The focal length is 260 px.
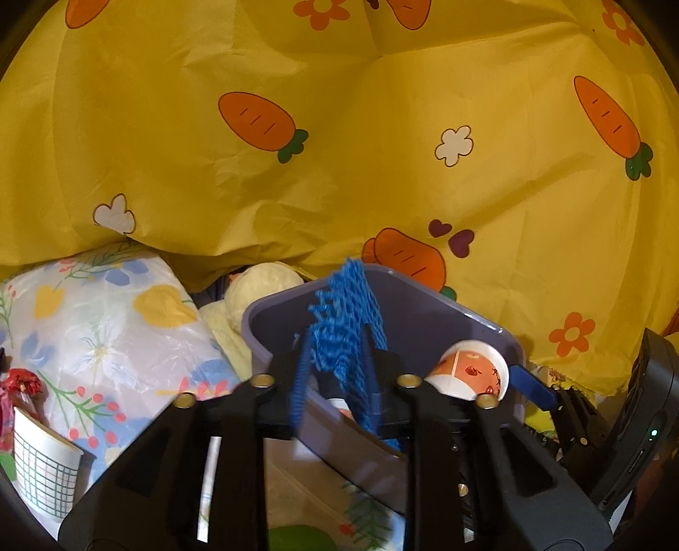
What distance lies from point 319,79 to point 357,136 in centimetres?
12.4

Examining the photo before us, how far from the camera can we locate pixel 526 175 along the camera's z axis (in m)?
0.269

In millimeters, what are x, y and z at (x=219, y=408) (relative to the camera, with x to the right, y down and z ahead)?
(-38, 46, 70)

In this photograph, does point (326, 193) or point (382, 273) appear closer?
point (382, 273)

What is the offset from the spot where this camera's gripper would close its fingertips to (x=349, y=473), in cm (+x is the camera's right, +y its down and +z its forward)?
(1.1, 11.7, 1.8)

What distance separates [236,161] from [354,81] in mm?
246

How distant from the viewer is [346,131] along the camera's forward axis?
16.18 inches

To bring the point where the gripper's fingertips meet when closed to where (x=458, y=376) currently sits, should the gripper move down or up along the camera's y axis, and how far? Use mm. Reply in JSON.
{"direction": "down", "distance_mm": 40}

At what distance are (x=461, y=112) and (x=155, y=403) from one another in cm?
51.0

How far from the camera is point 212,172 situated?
343mm

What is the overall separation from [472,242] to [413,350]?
0.192 m

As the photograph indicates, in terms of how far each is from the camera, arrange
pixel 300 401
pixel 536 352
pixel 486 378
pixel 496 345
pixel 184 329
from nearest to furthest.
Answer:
pixel 300 401 < pixel 486 378 < pixel 184 329 < pixel 496 345 < pixel 536 352

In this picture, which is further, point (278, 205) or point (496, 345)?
point (278, 205)

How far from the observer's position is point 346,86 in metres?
0.363

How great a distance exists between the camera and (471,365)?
6.33 inches

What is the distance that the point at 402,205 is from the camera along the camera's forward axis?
0.393 metres

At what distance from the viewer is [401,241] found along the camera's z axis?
0.405 meters

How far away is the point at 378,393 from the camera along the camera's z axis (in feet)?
0.250

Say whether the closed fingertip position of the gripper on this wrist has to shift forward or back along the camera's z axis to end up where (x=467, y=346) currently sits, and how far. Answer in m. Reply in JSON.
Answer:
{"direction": "forward", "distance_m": 0.047}

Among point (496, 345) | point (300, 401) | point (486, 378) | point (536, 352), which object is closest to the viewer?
point (300, 401)

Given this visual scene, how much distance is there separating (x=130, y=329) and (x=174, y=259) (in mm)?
212

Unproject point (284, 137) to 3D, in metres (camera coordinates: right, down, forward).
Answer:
(-0.084, -0.215, 0.376)

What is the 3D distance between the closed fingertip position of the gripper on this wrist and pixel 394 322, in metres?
0.234

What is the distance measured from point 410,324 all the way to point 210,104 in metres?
0.422

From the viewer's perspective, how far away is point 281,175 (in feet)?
1.378

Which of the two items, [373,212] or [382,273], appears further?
[373,212]

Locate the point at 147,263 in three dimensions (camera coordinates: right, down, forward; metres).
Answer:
(-0.255, -0.008, 0.282)
